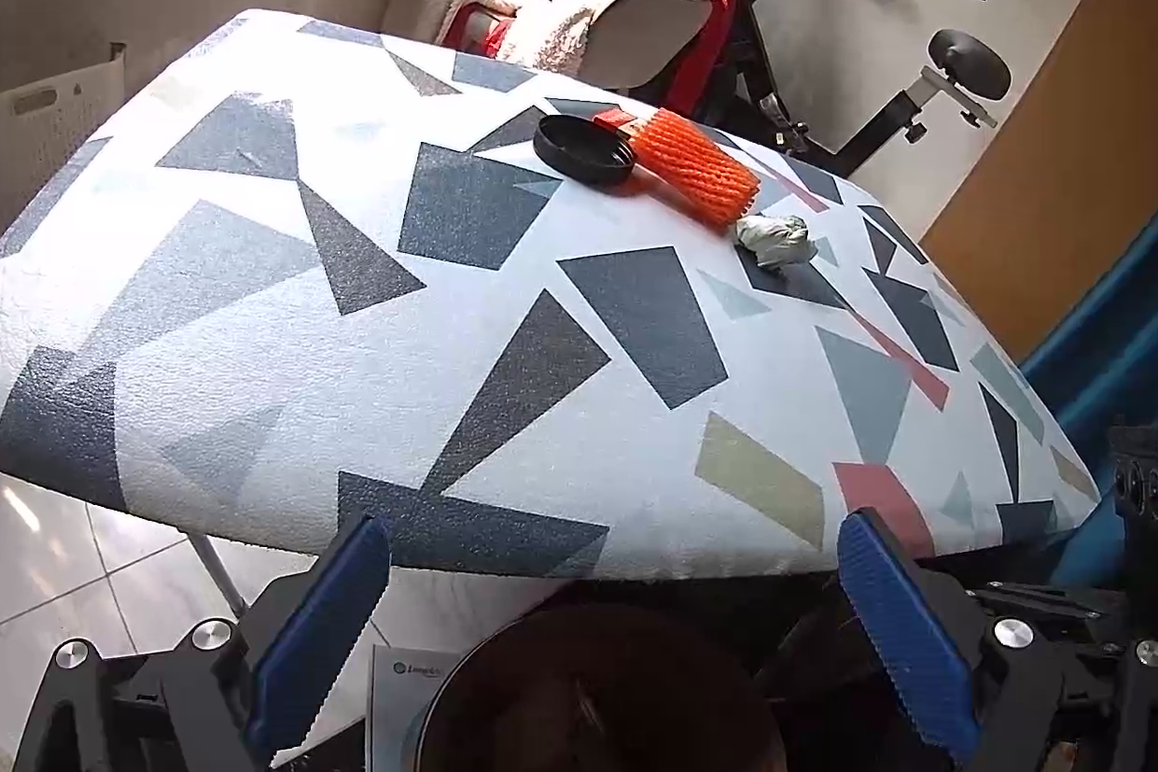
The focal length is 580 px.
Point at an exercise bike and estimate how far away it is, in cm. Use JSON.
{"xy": [895, 106], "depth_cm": 107.9}
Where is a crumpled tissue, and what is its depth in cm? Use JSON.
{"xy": [774, 240], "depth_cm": 45.5}
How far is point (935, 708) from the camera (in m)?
0.066
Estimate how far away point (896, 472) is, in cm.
35.5
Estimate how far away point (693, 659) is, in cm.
39.1
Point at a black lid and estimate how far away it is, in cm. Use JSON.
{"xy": [584, 151], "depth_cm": 48.5}
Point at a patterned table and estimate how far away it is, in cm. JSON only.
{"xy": [428, 338], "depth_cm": 28.6}
